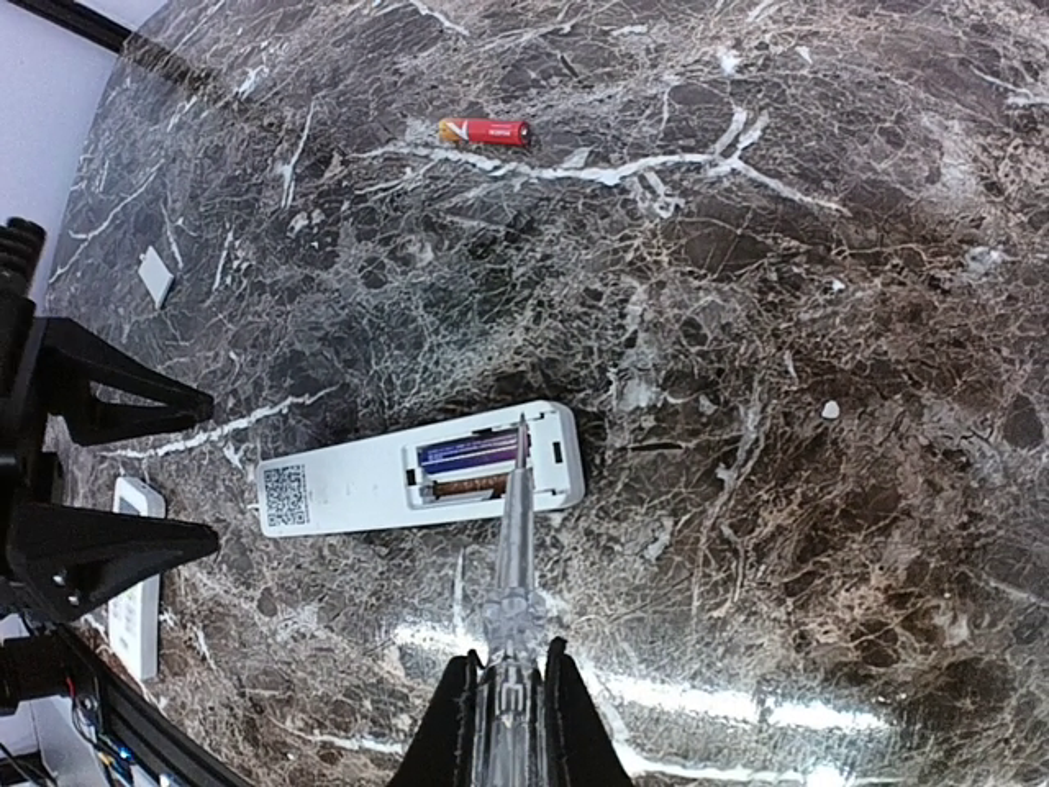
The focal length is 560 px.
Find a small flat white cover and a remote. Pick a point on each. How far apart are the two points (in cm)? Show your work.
Small flat white cover: pixel (156, 276), depth ≈ 34.8 cm
Remote: pixel (330, 489), depth ≈ 21.6 cm
Gap in the image plane ≈ 22.2 cm
Depth gap = 34.8 − 21.6 = 13.2 cm
Straight-line distance = √(gap in the image plane² + depth gap²) = √(22.2² + 13.2²) = 25.8 cm
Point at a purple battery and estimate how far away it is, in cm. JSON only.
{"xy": [467, 451], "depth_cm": 19.1}
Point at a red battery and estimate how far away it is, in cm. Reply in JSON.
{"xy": [484, 133], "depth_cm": 21.8}
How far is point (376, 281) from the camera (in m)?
0.245
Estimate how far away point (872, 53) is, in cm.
15.5
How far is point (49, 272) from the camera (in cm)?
50.4
